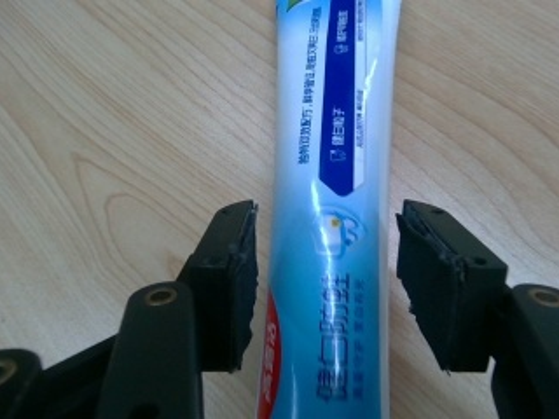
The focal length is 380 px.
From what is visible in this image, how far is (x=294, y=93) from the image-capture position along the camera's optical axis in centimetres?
13.9

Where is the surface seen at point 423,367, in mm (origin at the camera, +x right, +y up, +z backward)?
(49, -54, -126)

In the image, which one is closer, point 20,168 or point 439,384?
point 439,384

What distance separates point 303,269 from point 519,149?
0.100 m

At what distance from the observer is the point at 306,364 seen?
0.100 meters

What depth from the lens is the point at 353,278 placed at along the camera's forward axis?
0.350 ft

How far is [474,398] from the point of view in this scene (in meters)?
0.120

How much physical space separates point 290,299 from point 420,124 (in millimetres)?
92

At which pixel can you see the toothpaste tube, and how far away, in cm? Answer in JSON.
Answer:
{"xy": [332, 175], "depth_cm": 11.9}

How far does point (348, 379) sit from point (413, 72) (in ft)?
0.416

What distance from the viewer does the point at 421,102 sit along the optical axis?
0.155 m

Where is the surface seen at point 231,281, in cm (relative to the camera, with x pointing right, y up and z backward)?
(-0.9, -1.4, -7.2)

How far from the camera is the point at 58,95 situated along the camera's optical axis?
0.197 meters

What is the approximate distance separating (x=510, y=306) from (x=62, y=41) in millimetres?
240

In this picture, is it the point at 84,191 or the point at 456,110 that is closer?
the point at 456,110

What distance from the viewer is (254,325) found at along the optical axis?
5.55 inches

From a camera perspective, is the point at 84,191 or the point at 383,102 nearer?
the point at 383,102

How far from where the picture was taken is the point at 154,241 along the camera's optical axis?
0.160m
